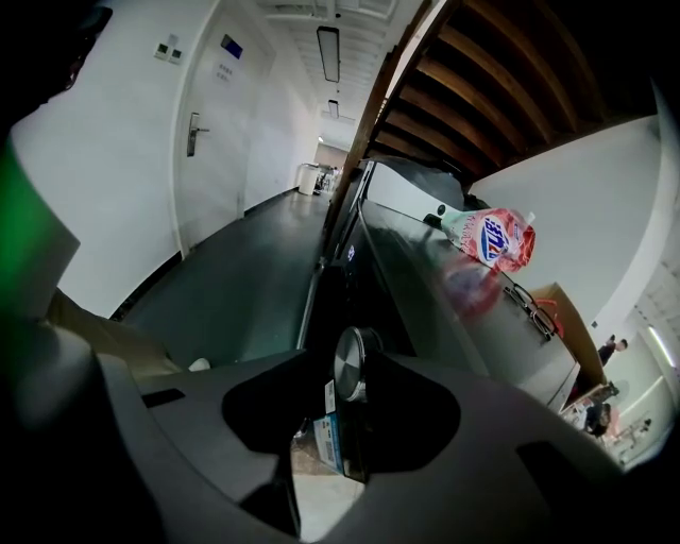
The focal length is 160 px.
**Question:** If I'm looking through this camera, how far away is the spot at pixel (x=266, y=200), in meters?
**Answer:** Approx. 2.594 meters.

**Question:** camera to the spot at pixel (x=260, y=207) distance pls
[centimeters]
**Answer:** Approx. 245.5 centimeters.

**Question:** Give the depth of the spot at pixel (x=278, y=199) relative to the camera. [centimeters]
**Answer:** Approx. 310.7 centimeters.

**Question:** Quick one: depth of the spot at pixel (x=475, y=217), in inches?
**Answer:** Approx. 14.6 inches.

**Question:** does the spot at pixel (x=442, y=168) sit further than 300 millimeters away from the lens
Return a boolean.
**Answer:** True

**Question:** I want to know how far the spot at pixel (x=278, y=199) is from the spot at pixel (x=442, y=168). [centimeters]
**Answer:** Approx. 323.6 centimeters.

